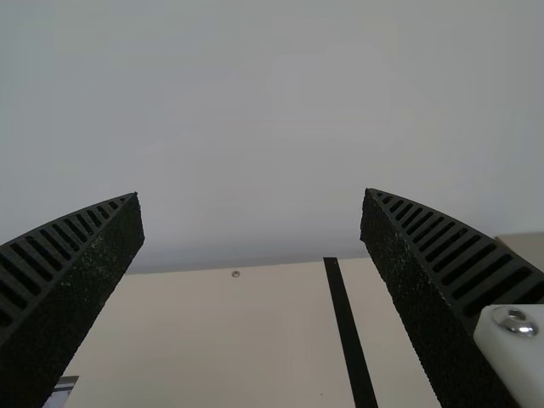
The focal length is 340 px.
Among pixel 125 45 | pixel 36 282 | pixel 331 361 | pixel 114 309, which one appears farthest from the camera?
pixel 114 309

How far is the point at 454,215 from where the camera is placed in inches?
23.53

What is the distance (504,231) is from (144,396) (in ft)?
2.127

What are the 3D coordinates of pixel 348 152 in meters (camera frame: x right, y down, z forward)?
(0.122, -0.082, 0.537)

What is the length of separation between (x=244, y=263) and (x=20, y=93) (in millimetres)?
445

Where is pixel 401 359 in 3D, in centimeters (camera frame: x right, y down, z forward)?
(15.5, 18.7, 39.8)

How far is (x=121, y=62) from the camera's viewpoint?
46.8 cm

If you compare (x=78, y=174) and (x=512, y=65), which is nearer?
(x=512, y=65)

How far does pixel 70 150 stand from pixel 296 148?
36.4cm

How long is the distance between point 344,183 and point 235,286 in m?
0.248

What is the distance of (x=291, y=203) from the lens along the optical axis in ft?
1.900

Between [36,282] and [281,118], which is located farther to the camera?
[281,118]

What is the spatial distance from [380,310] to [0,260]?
463mm

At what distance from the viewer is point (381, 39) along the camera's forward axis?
1.487 ft

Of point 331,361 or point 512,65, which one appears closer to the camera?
point 331,361

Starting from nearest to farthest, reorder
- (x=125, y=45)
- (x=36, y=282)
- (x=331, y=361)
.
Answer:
1. (x=36, y=282)
2. (x=331, y=361)
3. (x=125, y=45)

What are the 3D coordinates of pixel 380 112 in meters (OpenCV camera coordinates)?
(0.163, -0.138, 0.505)

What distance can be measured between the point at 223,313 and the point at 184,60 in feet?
1.194

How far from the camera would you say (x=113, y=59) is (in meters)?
0.466

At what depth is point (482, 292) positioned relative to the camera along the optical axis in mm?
69

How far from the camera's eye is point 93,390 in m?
0.393

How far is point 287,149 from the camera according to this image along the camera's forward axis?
0.533 m

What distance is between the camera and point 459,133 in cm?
52.2
